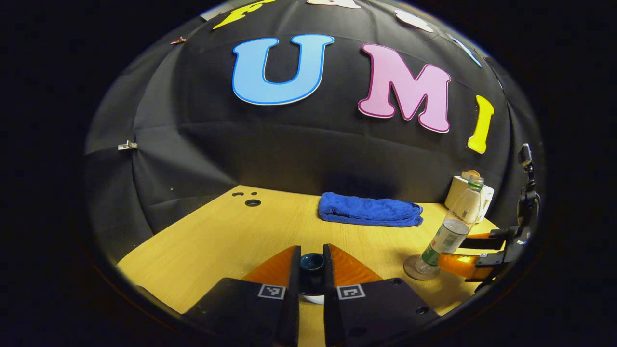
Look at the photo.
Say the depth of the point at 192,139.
48.5 centimetres or so.
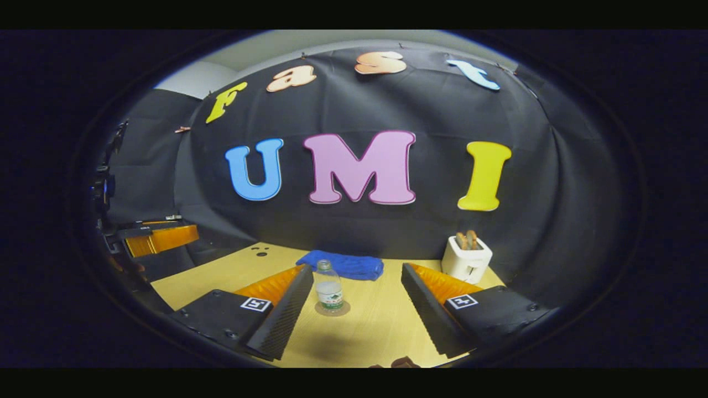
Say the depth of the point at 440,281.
10.2 centimetres or so.
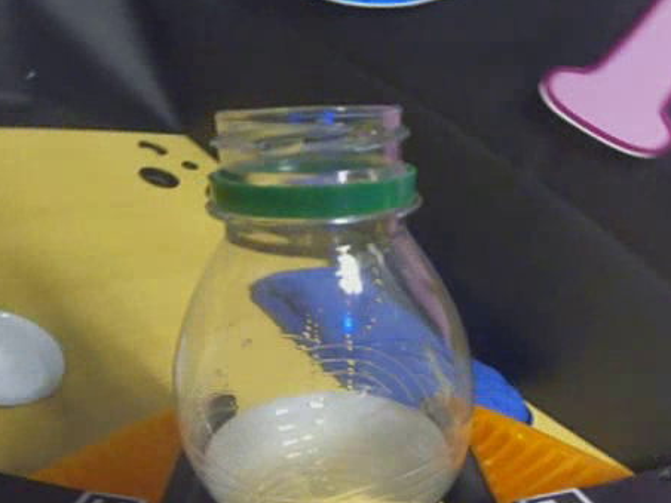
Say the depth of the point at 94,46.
54.7 centimetres or so.
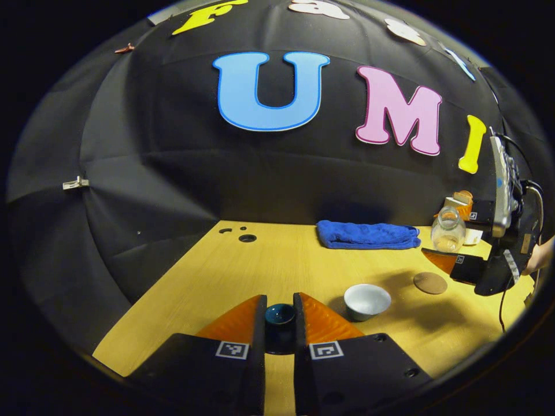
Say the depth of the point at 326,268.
42.4 centimetres or so.
